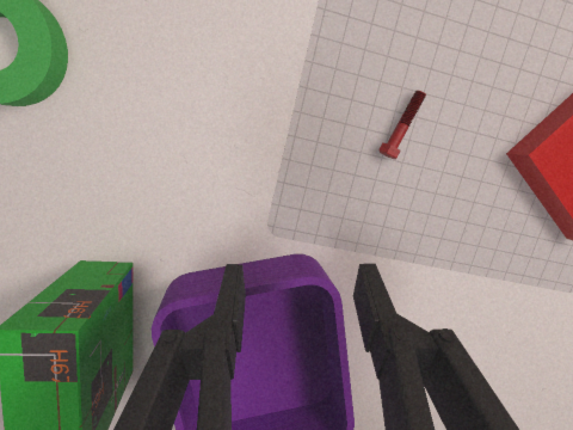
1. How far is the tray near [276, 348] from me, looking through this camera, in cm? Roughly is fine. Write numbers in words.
Twenty-six centimetres.
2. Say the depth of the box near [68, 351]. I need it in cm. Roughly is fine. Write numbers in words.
Fifteen centimetres.
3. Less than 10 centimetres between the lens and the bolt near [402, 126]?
No.
